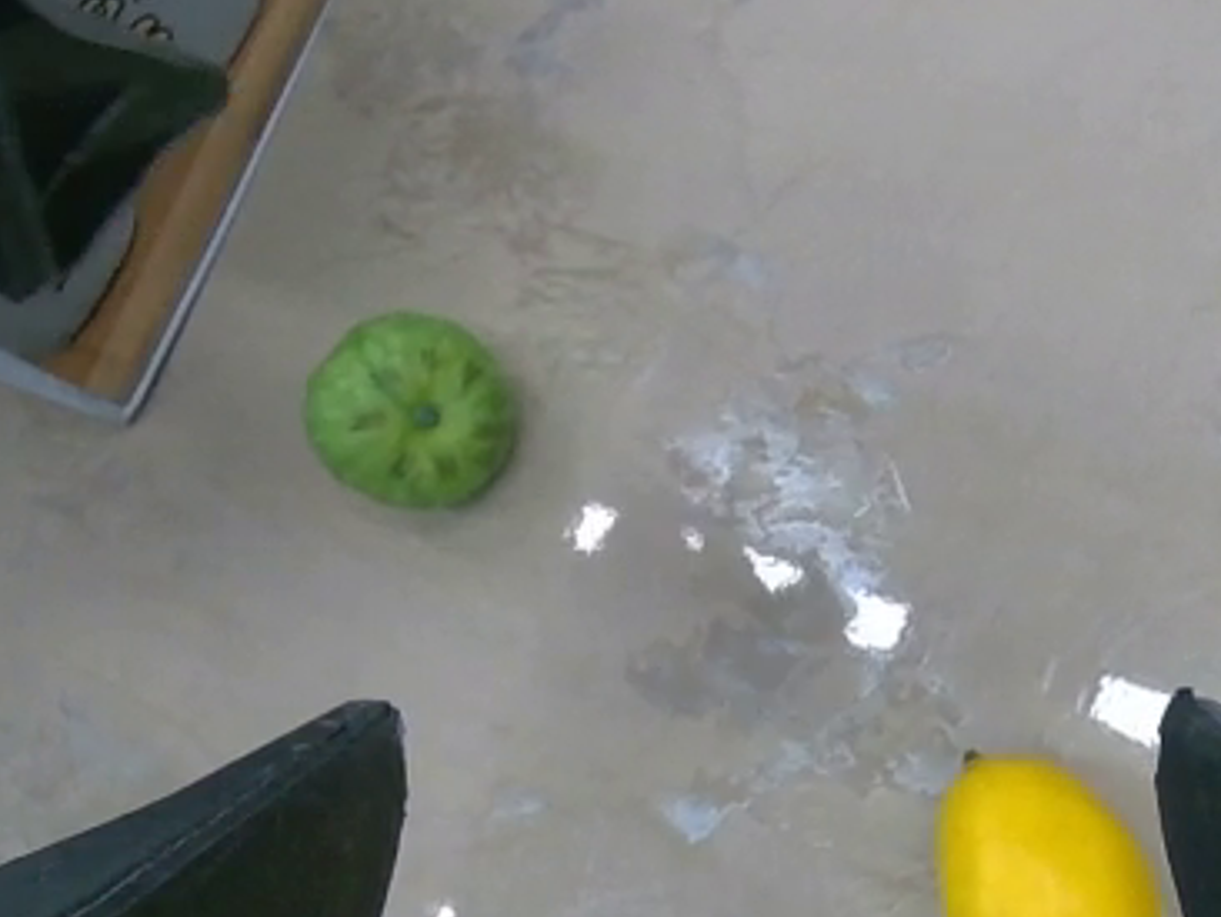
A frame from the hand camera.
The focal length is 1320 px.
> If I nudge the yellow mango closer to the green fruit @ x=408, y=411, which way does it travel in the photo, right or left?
left
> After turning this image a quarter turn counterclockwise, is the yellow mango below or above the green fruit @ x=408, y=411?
above
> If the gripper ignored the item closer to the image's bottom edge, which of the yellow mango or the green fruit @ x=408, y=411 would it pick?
the green fruit
